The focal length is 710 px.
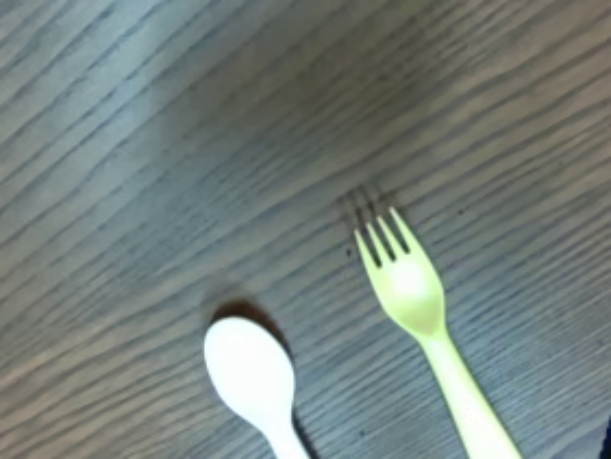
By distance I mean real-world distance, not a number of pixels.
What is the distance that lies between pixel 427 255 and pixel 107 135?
13.4 centimetres

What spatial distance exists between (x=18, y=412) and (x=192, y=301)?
0.093 m

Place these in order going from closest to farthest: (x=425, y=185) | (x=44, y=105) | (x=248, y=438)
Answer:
(x=44, y=105) < (x=425, y=185) < (x=248, y=438)

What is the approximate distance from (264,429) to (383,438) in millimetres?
53

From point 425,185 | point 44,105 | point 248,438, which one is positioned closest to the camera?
point 44,105

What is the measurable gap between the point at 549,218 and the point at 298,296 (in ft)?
0.342

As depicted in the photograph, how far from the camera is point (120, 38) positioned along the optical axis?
0.827ft

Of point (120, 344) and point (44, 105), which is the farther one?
point (120, 344)

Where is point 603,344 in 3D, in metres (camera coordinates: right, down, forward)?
(0.124, 0.048, 0.308)

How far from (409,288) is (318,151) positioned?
0.066 metres

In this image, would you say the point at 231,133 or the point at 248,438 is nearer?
the point at 231,133

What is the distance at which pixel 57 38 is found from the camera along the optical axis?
250mm

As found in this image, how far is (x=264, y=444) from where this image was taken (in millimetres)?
313

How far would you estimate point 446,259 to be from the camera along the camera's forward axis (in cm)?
29.0

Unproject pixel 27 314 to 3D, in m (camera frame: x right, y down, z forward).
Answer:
(-0.115, 0.035, 0.285)

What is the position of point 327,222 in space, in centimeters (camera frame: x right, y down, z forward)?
(0.8, -0.3, 28.1)

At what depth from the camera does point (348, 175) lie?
27.5 cm

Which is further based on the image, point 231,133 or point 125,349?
point 125,349

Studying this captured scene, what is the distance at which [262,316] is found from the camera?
0.292 meters

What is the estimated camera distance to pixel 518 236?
0.946 feet

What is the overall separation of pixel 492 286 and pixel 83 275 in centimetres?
16.6

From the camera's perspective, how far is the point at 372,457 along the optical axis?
1.045ft

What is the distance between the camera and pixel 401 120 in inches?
10.63
